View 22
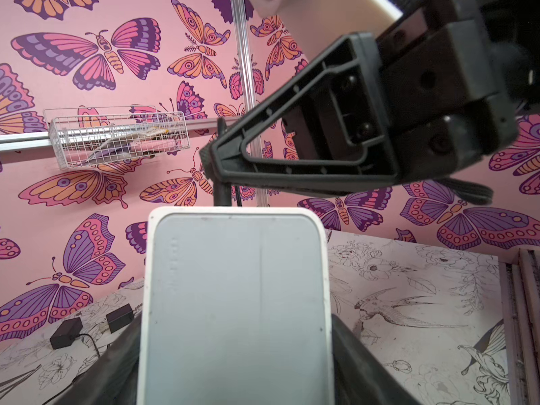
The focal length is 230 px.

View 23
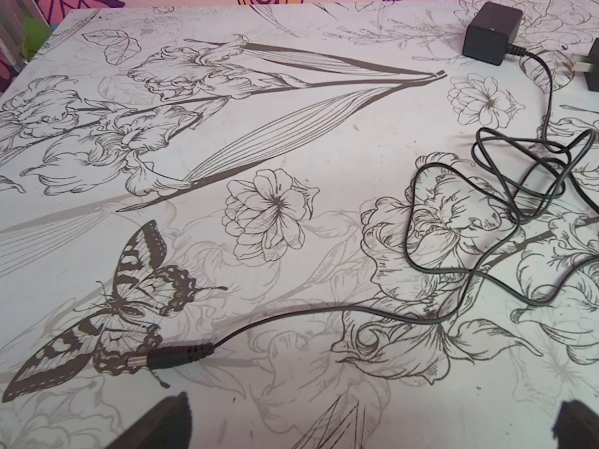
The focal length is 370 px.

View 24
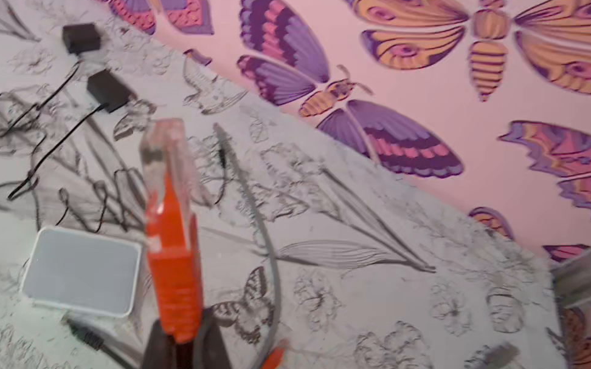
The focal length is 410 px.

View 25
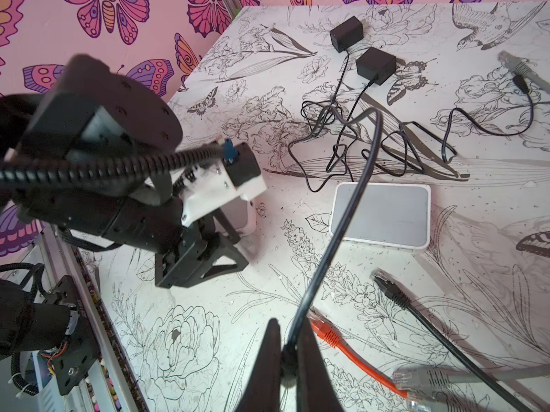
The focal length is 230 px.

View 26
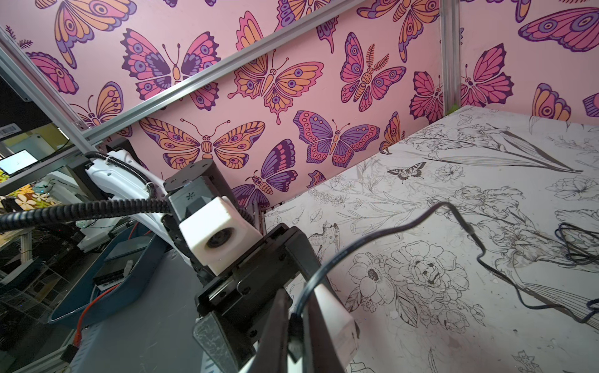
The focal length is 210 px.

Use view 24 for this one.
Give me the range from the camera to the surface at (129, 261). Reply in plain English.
Close to 39.8 centimeters.
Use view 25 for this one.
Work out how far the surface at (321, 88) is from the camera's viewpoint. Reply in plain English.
Approximately 40.0 centimeters.
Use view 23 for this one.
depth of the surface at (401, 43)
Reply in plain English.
31.7 centimeters from the camera.
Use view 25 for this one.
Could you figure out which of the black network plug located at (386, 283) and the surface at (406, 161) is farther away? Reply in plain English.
Looks like the surface at (406, 161).
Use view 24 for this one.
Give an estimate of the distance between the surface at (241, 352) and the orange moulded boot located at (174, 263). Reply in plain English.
Around 38.2 centimeters, point to point.
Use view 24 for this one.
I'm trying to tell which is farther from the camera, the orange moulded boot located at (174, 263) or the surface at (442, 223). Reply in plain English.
The surface at (442, 223).
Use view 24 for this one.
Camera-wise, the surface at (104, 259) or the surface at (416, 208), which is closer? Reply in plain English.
The nearer one is the surface at (104, 259).
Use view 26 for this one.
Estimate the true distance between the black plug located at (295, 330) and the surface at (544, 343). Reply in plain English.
Looks like 33.7 centimeters.
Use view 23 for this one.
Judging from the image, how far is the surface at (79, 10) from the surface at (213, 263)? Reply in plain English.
Around 32.7 centimeters, point to point.
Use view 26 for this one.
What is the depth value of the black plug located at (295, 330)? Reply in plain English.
It's about 7.8 centimeters away.
